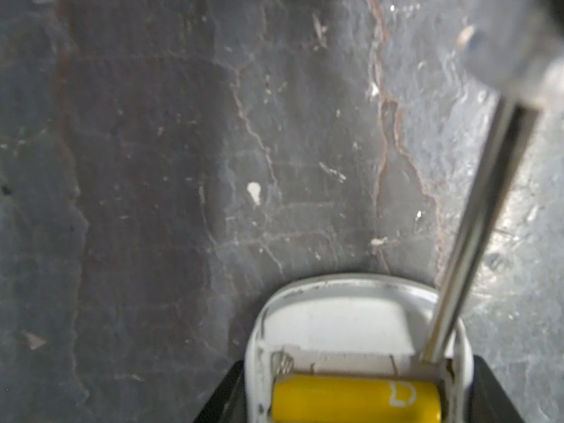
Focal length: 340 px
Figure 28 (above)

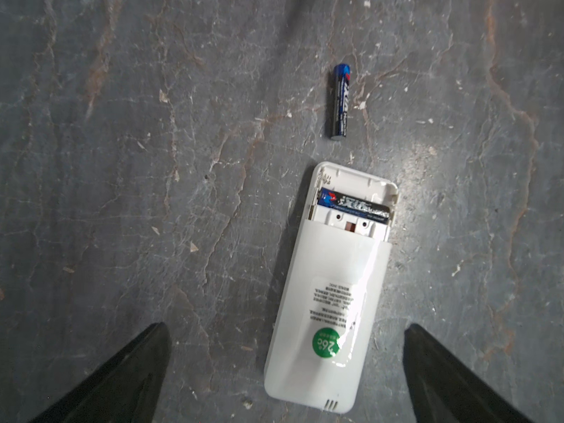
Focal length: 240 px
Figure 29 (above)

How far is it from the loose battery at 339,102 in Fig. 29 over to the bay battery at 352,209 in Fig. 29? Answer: 2.4 inches.
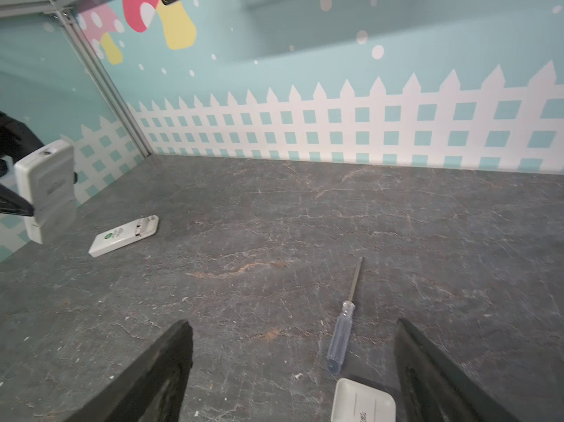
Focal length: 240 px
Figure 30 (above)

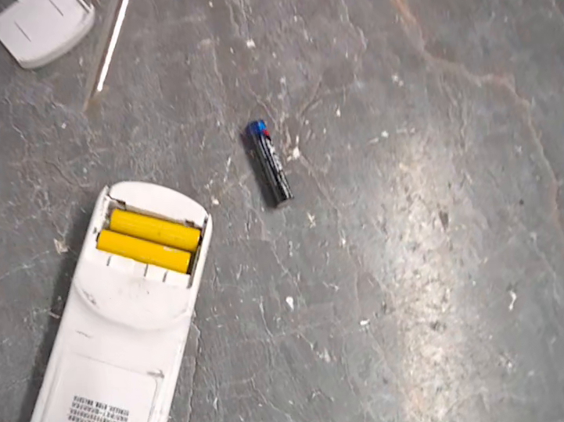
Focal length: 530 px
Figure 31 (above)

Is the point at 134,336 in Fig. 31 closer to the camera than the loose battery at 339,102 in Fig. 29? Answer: No.
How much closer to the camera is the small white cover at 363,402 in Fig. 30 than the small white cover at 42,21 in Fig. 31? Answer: 1.6 inches.
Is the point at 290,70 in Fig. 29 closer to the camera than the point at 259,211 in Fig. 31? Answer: Yes.
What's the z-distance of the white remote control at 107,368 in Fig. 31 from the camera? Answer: 8.3 inches.
